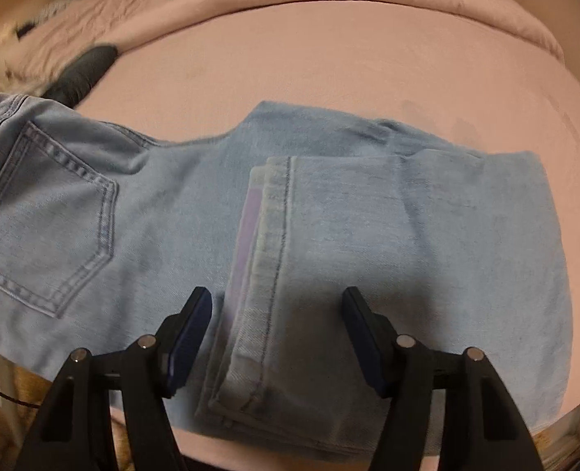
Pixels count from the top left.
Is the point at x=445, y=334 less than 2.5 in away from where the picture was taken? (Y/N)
N.
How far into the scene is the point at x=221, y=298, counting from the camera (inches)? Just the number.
4.7
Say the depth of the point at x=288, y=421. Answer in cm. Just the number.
8.7
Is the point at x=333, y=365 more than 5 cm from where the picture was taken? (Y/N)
Y.
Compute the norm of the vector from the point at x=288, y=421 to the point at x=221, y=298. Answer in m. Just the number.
0.067
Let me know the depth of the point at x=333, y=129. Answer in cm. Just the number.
14.5
